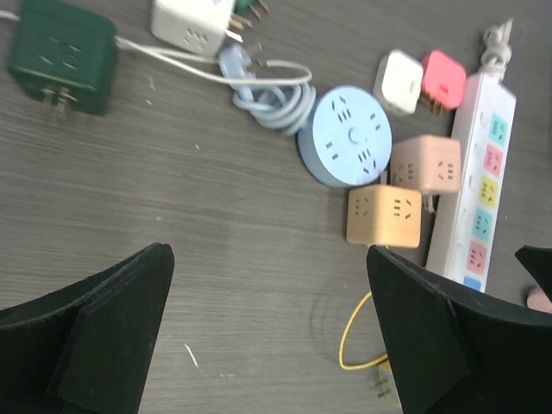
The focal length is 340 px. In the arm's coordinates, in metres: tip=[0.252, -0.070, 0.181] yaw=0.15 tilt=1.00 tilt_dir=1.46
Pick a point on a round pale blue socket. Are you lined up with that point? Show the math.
Round pale blue socket: pixel (346, 142)
Spot straight below the gripper: (198, 241)
Gap right in the image ≈ 0.136 m
Gap up in the image ≈ 0.098 m
Image right, in the arm's axes = (cos(yaw), sin(yaw)) = (cos(0.15), sin(0.15)) = (0.989, 0.149)
Image up, in the arm's axes = (-sin(yaw), cos(yaw)) = (-0.149, 0.989)
Move = gap right · image right + gap up · image up = 0.136 · (0.989, 0.149) + 0.098 · (-0.149, 0.989) = (0.120, 0.117) m
New position = tip + move = (0.252, -0.070) + (0.120, 0.117) = (0.372, 0.047) m
Length of the move = √(0.120² + 0.117²) = 0.168 m
Lined up (within 0.02 m)? 0.168 ≥ 0.02, so no
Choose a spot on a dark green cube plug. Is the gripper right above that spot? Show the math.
Dark green cube plug: pixel (62, 59)
Spot straight below the gripper: (198, 241)
Gap right in the image ≈ -0.102 m
Gap up in the image ≈ 0.122 m
Image right, in the arm's axes = (cos(yaw), sin(yaw)) = (cos(0.15), sin(0.15)) = (0.989, 0.149)
Image up, in the arm's axes = (-sin(yaw), cos(yaw)) = (-0.149, 0.989)
Move = gap right · image right + gap up · image up = -0.102 · (0.989, 0.149) + 0.122 · (-0.149, 0.989) = (-0.119, 0.105) m
New position = tip + move = (0.252, -0.070) + (-0.119, 0.105) = (0.133, 0.035) m
Length of the move = √((-0.119)² + 0.105²) = 0.159 m
Lined up (within 0.02 m)? 0.159 ≥ 0.02, so no
